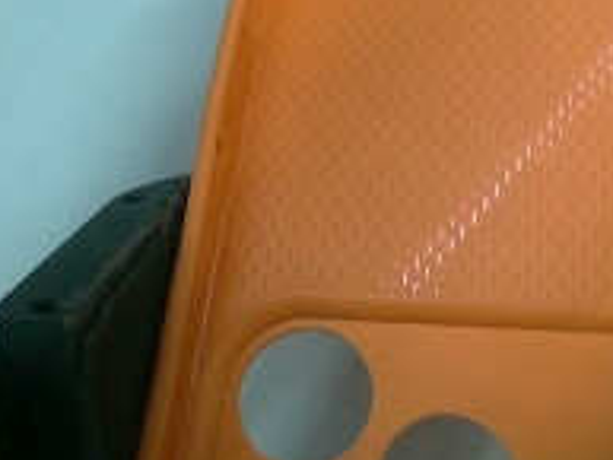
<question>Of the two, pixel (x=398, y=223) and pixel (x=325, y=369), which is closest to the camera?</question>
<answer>pixel (x=398, y=223)</answer>
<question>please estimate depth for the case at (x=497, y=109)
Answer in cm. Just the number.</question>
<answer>8.4</answer>
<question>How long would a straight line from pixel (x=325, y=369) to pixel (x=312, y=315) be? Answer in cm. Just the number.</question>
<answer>7.2</answer>
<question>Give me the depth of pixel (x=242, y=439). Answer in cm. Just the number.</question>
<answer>7.9</answer>
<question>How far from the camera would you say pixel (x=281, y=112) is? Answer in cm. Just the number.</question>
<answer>9.0</answer>
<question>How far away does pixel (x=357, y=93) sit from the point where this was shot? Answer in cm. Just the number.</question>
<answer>8.9</answer>
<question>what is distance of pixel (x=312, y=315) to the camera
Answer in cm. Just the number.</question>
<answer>8.1</answer>
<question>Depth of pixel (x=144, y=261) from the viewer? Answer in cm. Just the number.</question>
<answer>7.6</answer>
